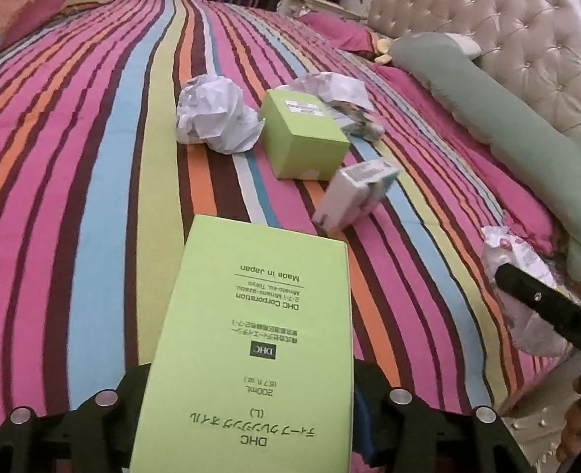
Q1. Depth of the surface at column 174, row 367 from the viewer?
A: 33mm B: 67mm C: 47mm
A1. B: 67mm

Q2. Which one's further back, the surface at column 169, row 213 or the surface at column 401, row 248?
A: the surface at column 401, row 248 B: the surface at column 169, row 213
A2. A: the surface at column 401, row 248

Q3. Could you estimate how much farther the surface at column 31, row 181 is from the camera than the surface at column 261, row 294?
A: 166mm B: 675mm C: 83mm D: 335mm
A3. C: 83mm

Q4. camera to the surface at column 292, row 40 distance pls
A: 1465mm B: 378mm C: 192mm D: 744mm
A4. D: 744mm

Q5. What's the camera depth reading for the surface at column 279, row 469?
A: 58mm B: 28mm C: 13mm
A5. A: 58mm

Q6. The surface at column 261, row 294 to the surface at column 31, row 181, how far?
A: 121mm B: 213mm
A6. B: 213mm

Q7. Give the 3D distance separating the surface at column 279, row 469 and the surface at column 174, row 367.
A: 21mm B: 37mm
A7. B: 37mm

